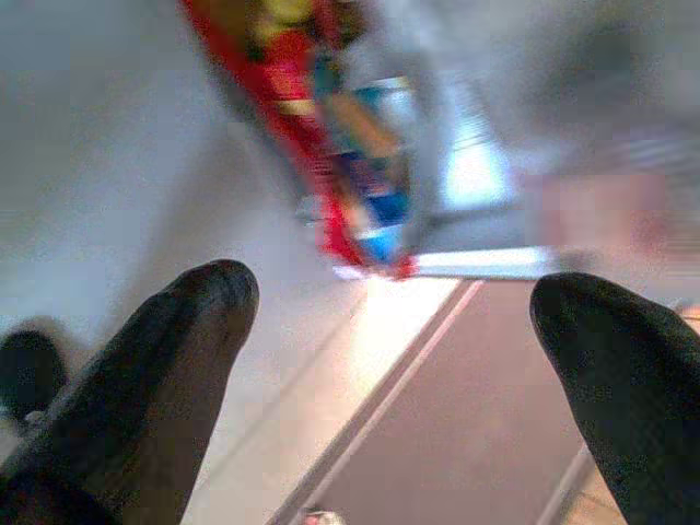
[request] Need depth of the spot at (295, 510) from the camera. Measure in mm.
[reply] 643 mm
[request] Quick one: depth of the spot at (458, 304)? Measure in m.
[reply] 0.80 m
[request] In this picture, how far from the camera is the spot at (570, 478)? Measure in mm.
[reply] 840 mm
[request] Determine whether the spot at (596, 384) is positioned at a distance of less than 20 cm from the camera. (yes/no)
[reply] yes
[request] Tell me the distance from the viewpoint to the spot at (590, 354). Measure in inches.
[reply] 3 in
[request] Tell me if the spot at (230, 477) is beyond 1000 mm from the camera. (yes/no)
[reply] no
